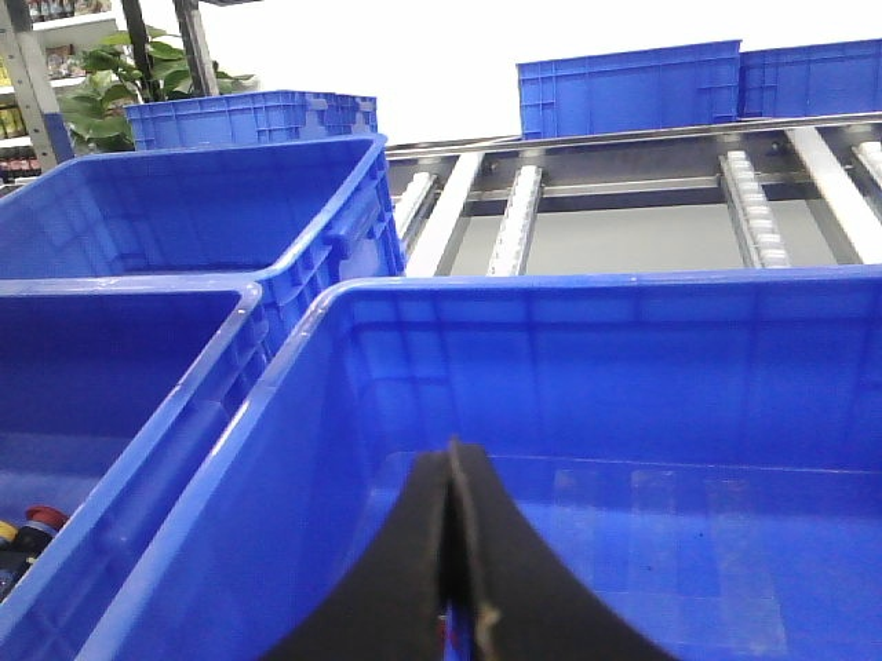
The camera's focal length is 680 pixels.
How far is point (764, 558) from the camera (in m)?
0.432
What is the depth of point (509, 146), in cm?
110.4
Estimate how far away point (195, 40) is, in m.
2.004
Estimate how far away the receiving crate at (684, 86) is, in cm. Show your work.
Physical size ≈ 41.3 cm
Edge pixels: (522, 102), (737, 80)
Size in the image = √((737 − 522)² + (102 − 80)²) = 216 px
Distance from the camera = focal length × physical size / size in the image = 680 × 41.3 / 216 = 130.0 cm
